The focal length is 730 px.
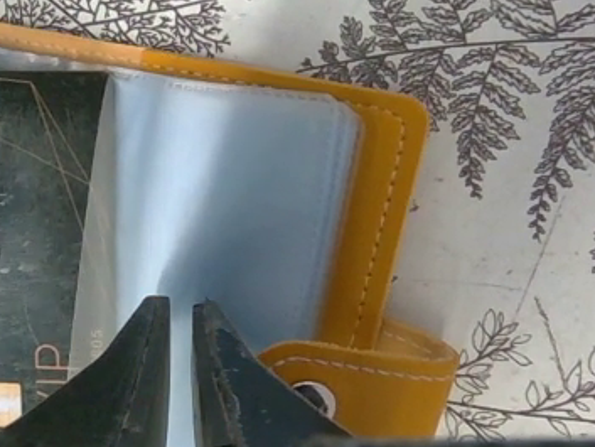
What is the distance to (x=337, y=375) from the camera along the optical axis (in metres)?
0.135

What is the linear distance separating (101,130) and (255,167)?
34 mm

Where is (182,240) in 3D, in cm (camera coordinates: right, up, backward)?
(-2.4, -0.3, -14.9)

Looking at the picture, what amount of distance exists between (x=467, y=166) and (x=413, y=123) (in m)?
0.012

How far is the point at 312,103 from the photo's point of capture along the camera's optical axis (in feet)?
0.456

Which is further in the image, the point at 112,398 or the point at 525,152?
the point at 525,152

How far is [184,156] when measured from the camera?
14.6cm

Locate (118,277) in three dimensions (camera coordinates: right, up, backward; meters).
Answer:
(-0.039, -0.012, -0.155)

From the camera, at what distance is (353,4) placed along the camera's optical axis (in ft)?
0.456

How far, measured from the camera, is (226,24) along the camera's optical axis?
14.5 centimetres

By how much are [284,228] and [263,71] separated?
0.102 feet

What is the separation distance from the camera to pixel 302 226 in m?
0.143

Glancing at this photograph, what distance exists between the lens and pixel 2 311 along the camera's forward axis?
156 mm

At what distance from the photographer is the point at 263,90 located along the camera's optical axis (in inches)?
5.58

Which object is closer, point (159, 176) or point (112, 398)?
point (112, 398)

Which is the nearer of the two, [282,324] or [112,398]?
[112,398]

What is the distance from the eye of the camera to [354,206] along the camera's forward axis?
0.143m

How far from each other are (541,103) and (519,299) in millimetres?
35

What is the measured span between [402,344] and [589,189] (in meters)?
0.044

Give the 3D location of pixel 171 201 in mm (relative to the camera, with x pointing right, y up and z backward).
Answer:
(-26, 5, -148)

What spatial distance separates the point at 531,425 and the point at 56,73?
4.62 inches
